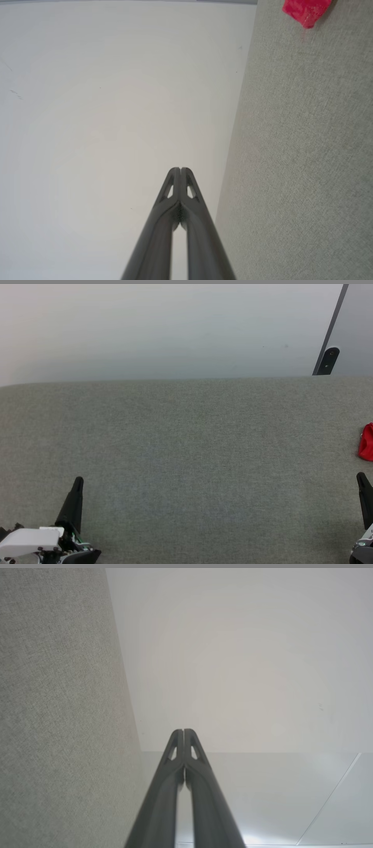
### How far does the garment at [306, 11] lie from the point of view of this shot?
0.155m

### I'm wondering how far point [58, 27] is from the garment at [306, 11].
0.538m

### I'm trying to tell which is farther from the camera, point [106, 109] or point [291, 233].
point [106, 109]

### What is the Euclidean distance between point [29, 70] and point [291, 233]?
0.657m

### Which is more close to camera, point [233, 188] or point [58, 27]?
point [233, 188]

